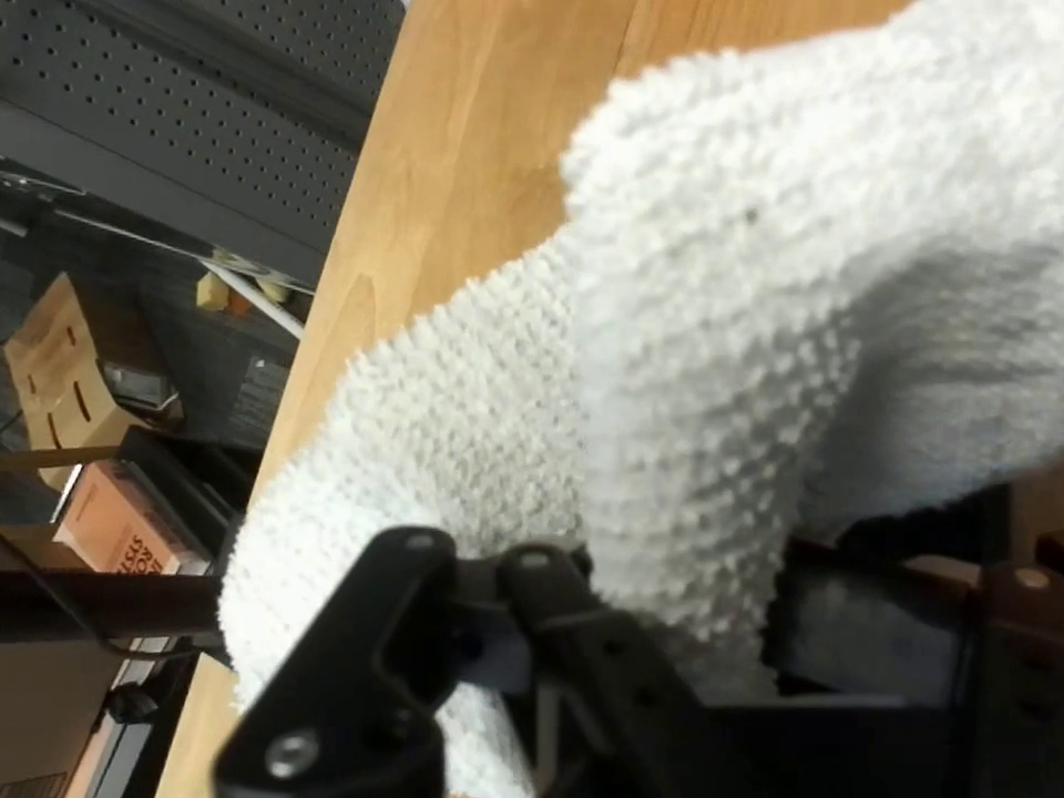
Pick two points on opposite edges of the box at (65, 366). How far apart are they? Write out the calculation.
True size ~ 35.8 cm
Endpoints: (14, 384), (152, 338)
Apparent size = sqrt((152 - 14)**2 + (384 - 338)**2) = 145 px
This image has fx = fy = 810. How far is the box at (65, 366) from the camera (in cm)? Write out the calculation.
Depth = focal length * true size / apparent size = 810 * 35.8 / 145 = 200.0 cm
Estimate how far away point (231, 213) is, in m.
1.087
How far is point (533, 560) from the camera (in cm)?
12.1
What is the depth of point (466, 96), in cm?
43.9
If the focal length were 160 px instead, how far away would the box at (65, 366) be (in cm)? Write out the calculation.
Depth = focal length * true size / apparent size = 160 * 35.8 / 145 = 39.5 cm
